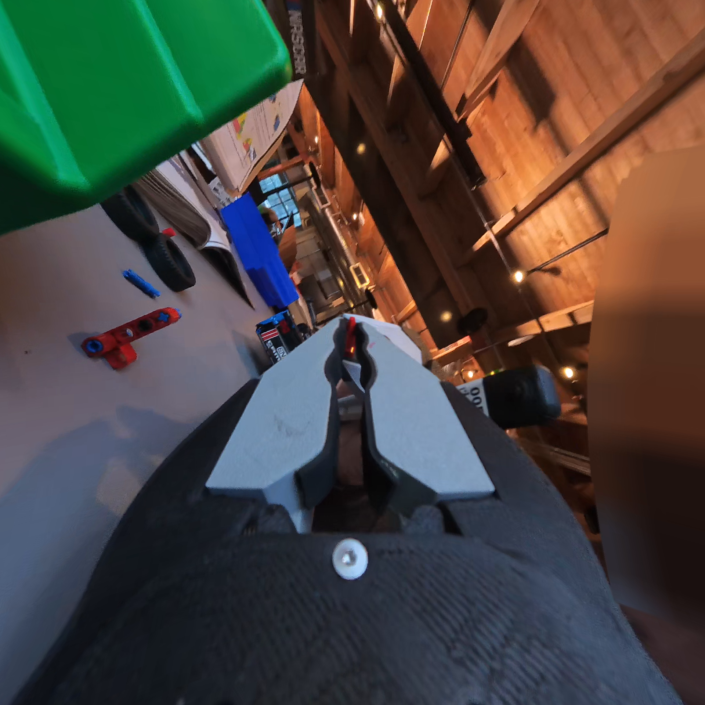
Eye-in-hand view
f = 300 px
Measured from the camera, the farther of point (x=15, y=75) and point (x=655, y=15) is point (x=655, y=15).
Measured from the camera, the farther of point (x=555, y=64) and point (x=503, y=188) is point (x=503, y=188).
Measured from the camera, the farther of point (x=31, y=505) and point (x=544, y=152) is point (x=544, y=152).
The segment joining point (x=655, y=15) and point (x=555, y=64) has a length of 0.7 m.
The distance of point (x=31, y=505) from point (x=503, y=188) is about 4.3 m.
Point (x=362, y=419) and point (x=544, y=152) sit about 3.8 m from each other.
